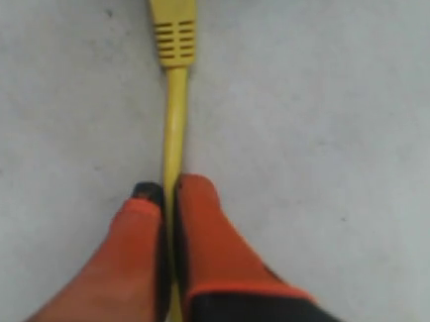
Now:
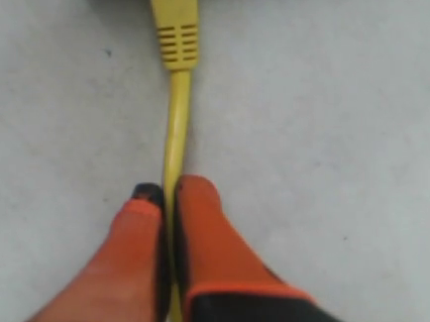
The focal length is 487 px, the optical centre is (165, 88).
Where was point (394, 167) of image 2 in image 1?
[399, 150]
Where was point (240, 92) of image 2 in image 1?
[246, 63]
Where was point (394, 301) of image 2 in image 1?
[389, 285]
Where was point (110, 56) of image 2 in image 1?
[111, 18]
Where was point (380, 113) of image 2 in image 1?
[390, 93]
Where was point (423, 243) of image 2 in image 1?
[422, 228]
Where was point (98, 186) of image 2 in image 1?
[92, 155]
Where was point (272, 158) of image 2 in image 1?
[275, 134]
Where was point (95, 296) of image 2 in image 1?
on the gripper
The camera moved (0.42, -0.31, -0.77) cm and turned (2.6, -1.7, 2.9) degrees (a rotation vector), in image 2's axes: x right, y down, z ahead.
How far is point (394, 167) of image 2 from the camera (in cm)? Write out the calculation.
Same point in image 1: (399, 150)
Lens distortion: small
With the camera's turn undone = (399, 150) rotated by (-2.6, 1.7, -2.9) degrees = (422, 161)
Shift in x = 422 - 394 = 28 px
Pixels from centre = 422 - 165 = 257 px
Depth = (focal length * move right - pixels from centre * move ahead) / shift = (487 * 0.42 - 257 * (-0.77)) / 28 = (204.54 - (-197.89)) / 28 = 402.43 / 28 = 14.4 cm
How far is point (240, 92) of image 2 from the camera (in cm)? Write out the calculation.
Same point in image 1: (246, 63)
Lens distortion: small
With the camera's turn undone = (246, 63) rotated by (-2.6, 1.7, -2.9) degrees = (260, 81)
Shift in x = 260 - 240 = 20 px
Pixels from centre = 260 - 165 = 95 px
Depth = (focal length * move right - pixels from centre * move ahead) / shift = (487 * 0.42 - 95 * (-0.77)) / 20 = (204.54 - (-73.15)) / 20 = 277.69 / 20 = 13.9 cm
